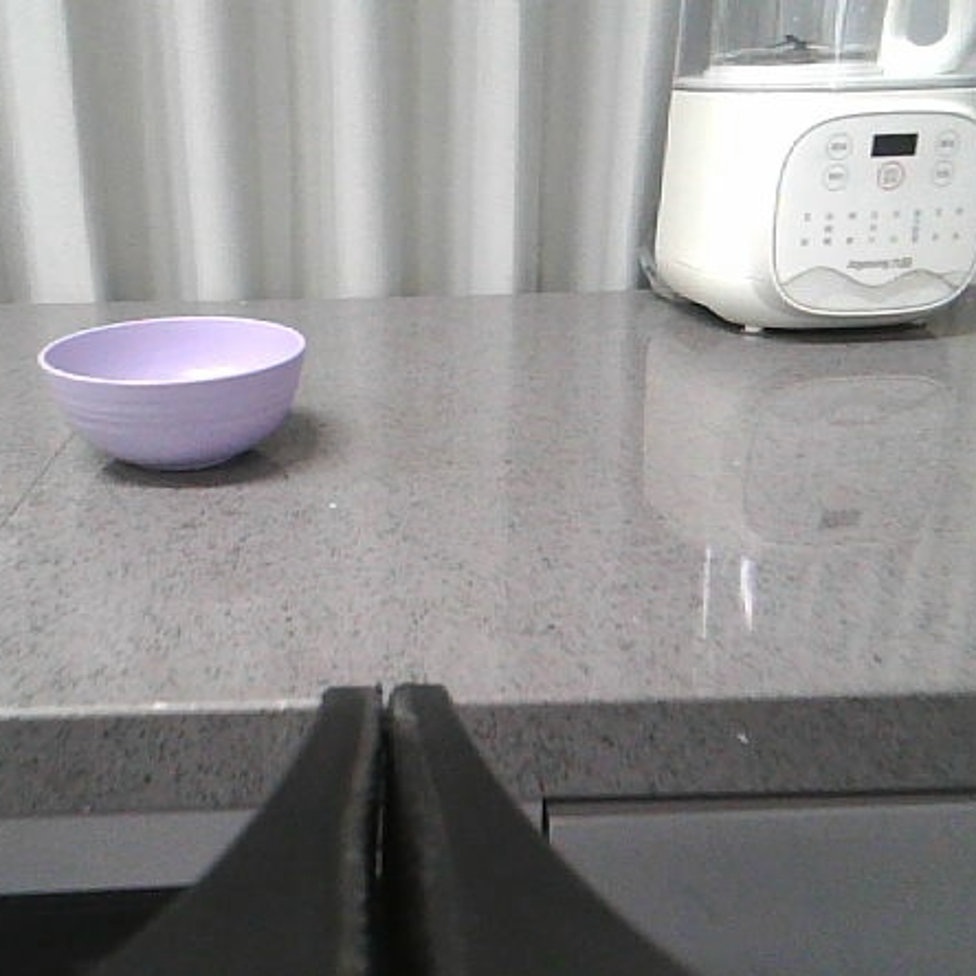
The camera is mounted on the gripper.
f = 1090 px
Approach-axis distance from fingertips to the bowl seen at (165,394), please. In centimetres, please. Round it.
38 cm ahead.
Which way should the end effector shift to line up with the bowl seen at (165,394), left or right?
Left for the bowl seen at (165,394).
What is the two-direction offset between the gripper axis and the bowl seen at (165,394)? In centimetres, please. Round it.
Move 10 cm left and 7 cm down.
